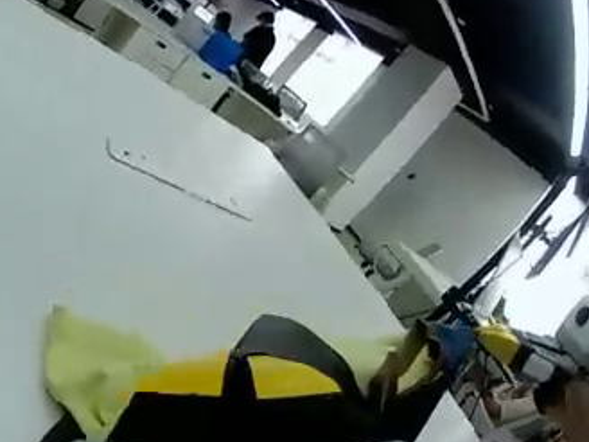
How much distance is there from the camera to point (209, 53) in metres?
2.51

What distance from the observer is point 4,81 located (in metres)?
0.37

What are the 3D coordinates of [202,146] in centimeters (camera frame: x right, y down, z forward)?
(-19.9, -16.2, 79.6)

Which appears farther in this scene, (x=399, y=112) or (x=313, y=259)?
(x=399, y=112)

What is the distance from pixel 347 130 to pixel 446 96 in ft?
4.66

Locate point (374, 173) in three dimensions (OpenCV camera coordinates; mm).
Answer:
(1013, -582, 4677)

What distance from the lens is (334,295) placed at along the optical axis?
0.71m

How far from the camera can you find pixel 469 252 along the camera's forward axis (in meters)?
4.64

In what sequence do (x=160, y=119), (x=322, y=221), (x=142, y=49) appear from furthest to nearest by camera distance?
1. (x=142, y=49)
2. (x=322, y=221)
3. (x=160, y=119)

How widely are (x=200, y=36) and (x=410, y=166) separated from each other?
376.1cm

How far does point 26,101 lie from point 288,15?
6343 mm

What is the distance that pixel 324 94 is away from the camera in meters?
5.78

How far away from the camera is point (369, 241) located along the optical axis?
5403 mm

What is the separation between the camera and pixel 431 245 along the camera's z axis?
3402 mm

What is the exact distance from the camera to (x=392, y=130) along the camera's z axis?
171.87 inches

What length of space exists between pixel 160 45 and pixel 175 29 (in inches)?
30.37

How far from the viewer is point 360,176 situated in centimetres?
457.5

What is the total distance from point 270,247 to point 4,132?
454 mm

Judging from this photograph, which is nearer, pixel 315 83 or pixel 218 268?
pixel 218 268

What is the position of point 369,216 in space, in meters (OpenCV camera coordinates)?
(1.099, -0.058, 5.510)

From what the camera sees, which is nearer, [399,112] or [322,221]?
[322,221]

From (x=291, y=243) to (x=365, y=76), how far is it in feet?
17.71

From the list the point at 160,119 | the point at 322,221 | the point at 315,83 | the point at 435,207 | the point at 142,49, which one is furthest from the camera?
the point at 315,83
